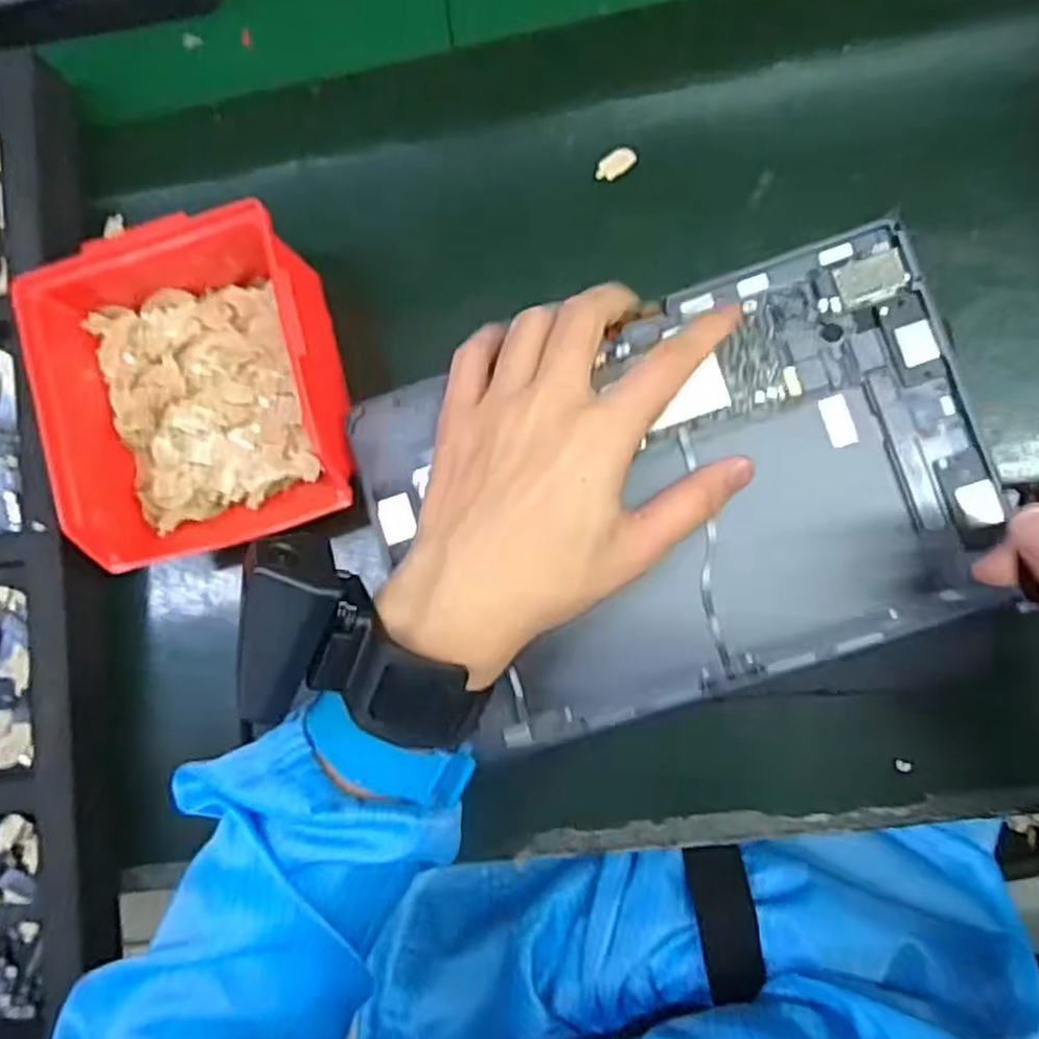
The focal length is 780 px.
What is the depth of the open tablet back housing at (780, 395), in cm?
33.8
